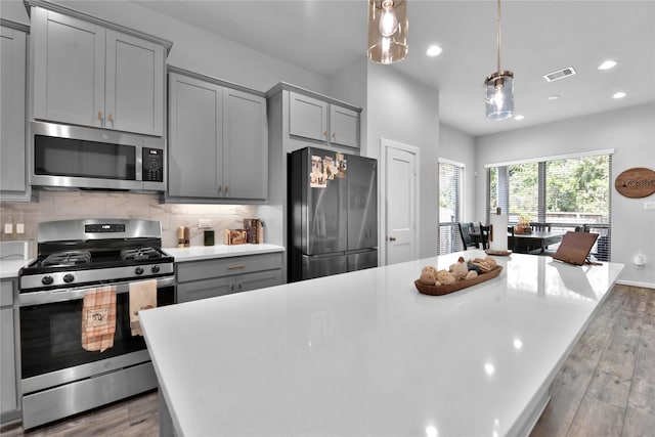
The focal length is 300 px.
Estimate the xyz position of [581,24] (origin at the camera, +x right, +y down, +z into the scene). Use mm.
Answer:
(2362, -1806, 2822)

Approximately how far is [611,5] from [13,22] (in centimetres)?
445

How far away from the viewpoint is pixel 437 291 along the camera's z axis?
117 centimetres

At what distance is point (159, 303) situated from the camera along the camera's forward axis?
2.09m

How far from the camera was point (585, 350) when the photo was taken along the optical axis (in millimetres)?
2639

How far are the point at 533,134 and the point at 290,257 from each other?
5.86 m

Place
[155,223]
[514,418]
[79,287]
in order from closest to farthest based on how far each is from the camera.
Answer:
[514,418] < [79,287] < [155,223]

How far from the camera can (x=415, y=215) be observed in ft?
13.0

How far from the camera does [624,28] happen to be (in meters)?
2.88

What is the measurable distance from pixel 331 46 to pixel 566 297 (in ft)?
10.2

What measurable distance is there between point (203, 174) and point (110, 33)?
114 cm

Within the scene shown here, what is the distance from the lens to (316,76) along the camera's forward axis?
3.86 metres

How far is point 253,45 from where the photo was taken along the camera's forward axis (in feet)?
10.6

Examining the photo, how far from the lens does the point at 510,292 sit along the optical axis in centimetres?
124

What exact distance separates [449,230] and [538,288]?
17.1ft

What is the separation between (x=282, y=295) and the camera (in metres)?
1.23

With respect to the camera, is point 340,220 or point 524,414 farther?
point 340,220

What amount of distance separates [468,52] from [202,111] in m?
2.88

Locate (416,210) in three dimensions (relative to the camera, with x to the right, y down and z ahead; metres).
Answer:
(1.16, -0.11, 3.99)

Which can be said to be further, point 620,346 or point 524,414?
point 620,346

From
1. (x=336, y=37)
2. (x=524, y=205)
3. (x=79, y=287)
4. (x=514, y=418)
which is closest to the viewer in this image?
(x=514, y=418)

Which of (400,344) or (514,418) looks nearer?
(514,418)

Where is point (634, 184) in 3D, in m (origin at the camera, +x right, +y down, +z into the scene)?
(4.96, -0.55, 4.92)
